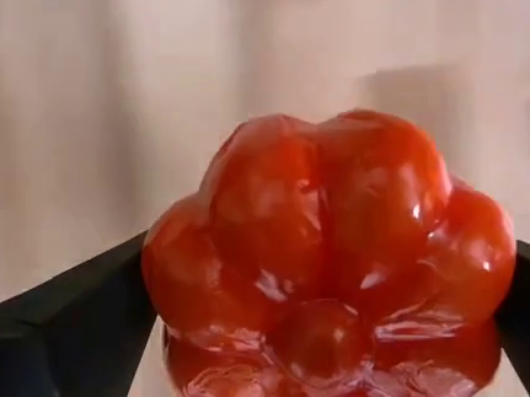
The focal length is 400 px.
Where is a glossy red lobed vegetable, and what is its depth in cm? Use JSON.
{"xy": [328, 237], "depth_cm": 6.8}
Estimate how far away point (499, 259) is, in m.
0.072
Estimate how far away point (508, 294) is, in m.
0.085
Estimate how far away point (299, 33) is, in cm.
15.3
